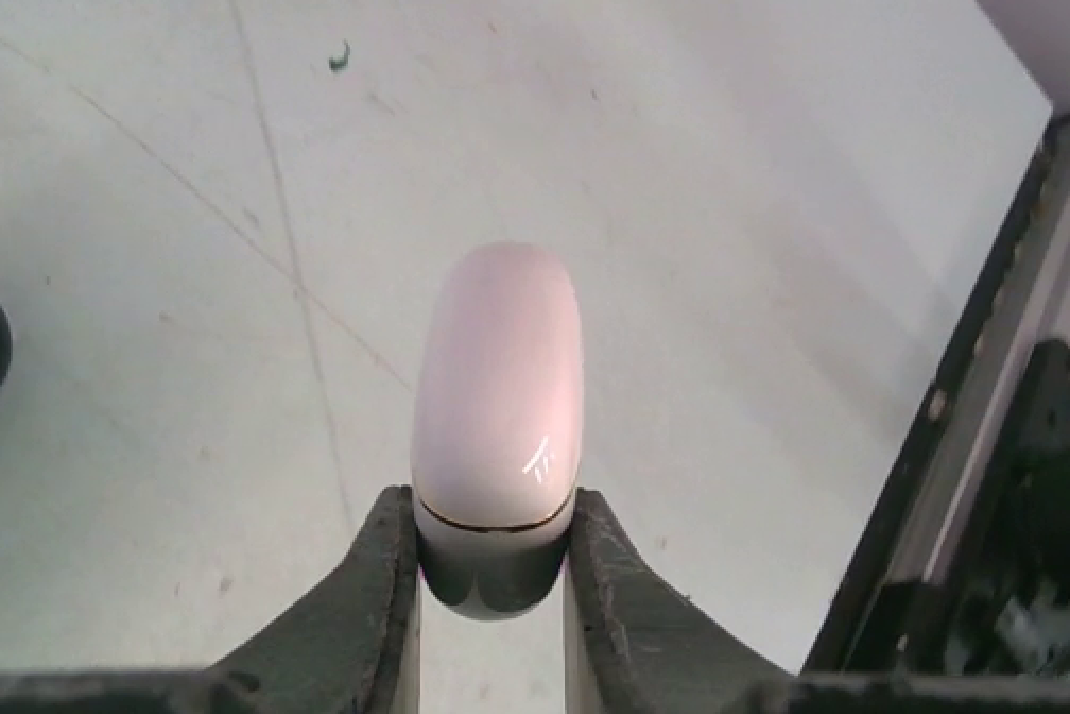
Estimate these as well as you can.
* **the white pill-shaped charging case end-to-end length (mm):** 55
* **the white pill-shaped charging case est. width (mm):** 22
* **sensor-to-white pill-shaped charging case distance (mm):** 120
